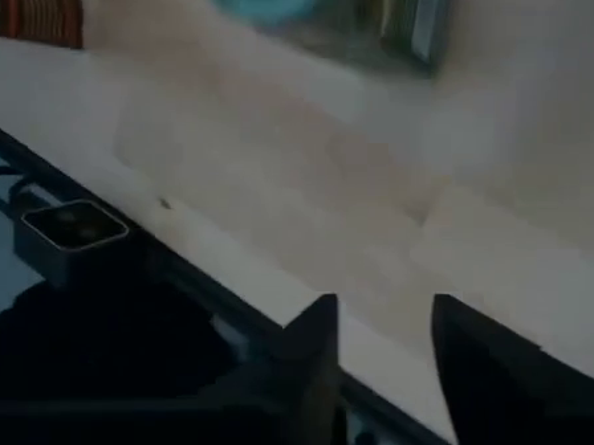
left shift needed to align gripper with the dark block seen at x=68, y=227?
yes
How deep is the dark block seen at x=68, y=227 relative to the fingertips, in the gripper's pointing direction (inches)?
The dark block seen at x=68, y=227 is 5.2 inches ahead.
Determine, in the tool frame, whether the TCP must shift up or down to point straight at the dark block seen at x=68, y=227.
Shift down.
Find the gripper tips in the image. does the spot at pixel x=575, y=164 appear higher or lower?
In the image, the spot at pixel x=575, y=164 appears higher than the gripper tips.
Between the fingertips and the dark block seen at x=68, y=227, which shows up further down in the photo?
In the photo, the fingertips appear further down.
